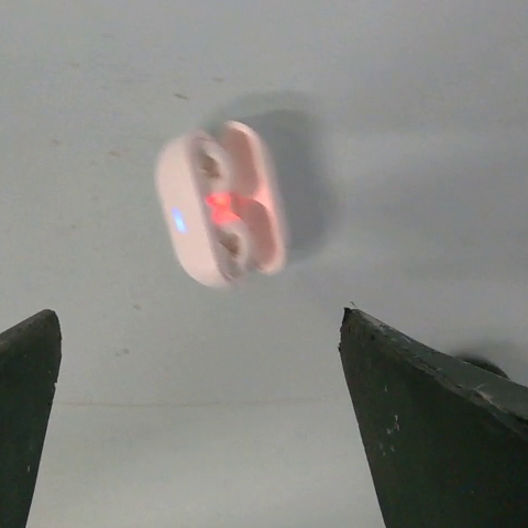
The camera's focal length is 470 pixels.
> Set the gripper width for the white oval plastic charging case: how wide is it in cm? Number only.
4.9
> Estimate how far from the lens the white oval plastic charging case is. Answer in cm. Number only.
19.7
